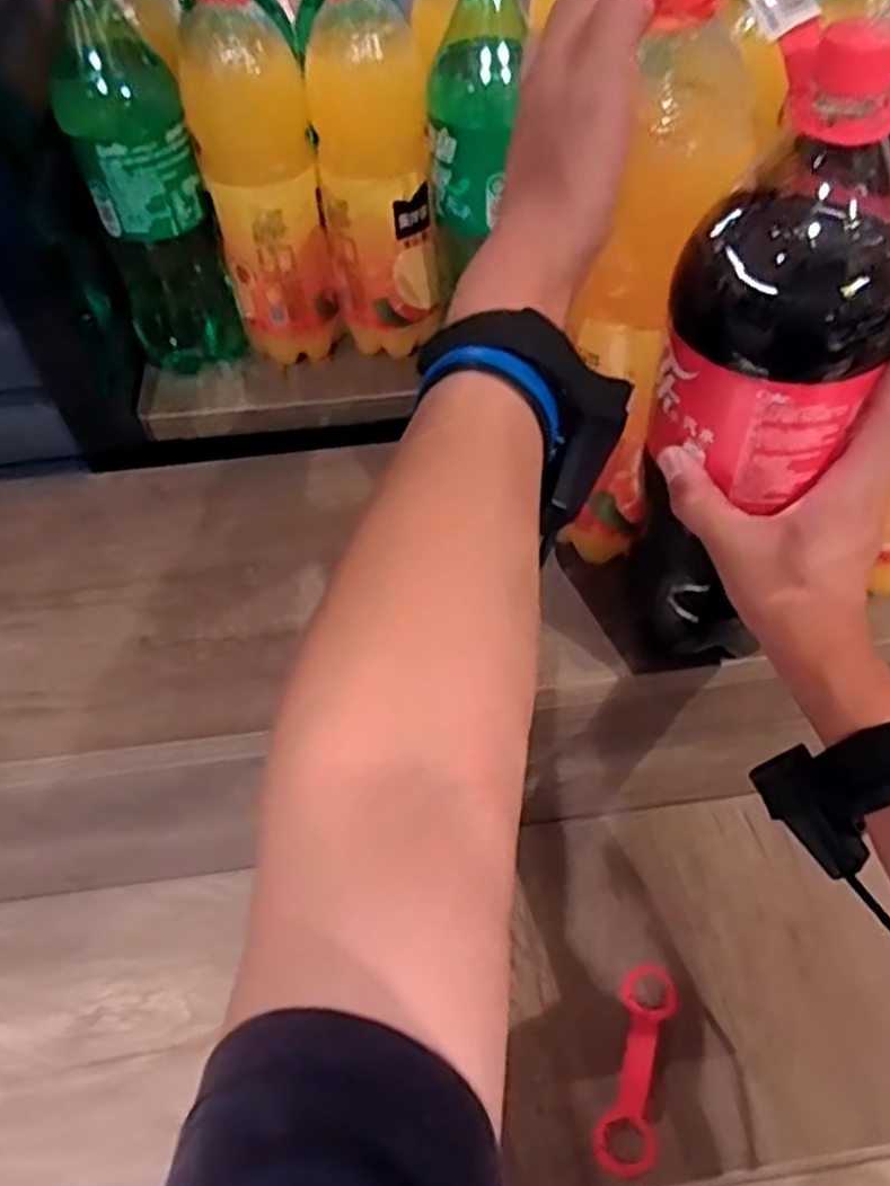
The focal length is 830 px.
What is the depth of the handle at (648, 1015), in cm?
57.9
